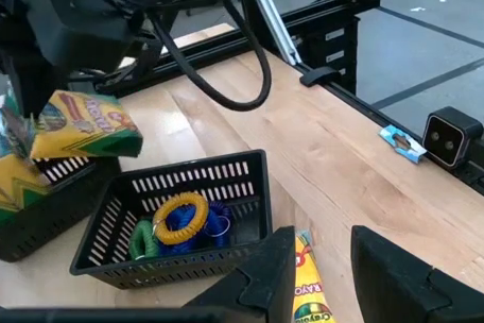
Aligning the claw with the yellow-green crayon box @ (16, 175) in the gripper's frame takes 0.272 m left and 0.047 m down.
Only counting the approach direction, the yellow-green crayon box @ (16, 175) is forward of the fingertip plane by 0.206 m.
